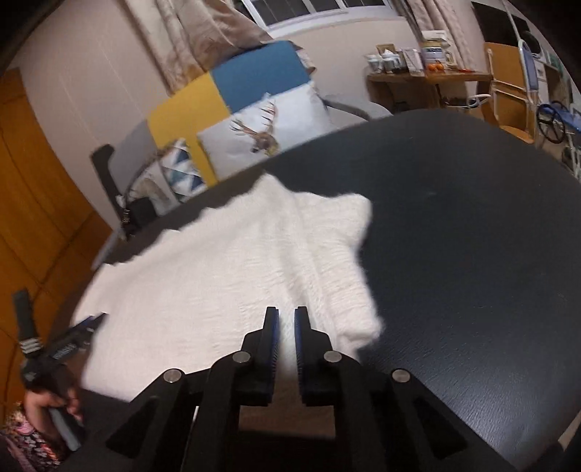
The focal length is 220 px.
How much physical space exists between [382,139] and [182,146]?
803 millimetres

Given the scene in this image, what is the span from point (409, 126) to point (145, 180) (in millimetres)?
1002

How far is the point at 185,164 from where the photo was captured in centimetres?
80.5

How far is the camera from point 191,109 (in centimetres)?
77.5

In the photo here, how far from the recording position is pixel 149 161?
83.6 centimetres

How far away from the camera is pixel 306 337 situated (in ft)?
0.30

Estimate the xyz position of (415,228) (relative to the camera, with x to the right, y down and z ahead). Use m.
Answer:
(0.109, -0.022, 0.165)

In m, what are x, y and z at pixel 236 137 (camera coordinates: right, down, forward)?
(-0.183, -0.440, 0.740)

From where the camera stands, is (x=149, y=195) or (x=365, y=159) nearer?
(x=365, y=159)

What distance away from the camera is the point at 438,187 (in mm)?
182

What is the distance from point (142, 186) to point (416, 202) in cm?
104.5

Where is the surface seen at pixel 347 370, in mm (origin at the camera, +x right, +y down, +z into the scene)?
(22, 41, 70)

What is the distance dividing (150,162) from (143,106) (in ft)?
1.54

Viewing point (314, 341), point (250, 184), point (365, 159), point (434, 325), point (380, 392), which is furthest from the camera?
point (250, 184)

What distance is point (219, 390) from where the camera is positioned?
0.06 m

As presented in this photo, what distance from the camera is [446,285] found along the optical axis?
0.399 feet

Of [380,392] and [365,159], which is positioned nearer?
[380,392]

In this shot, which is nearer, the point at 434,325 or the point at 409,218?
the point at 434,325

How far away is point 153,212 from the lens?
0.83m

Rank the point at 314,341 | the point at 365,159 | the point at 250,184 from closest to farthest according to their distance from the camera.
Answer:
the point at 314,341 < the point at 365,159 < the point at 250,184

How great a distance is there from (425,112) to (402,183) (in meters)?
0.29

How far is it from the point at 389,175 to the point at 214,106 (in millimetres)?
881

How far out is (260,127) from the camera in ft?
2.37
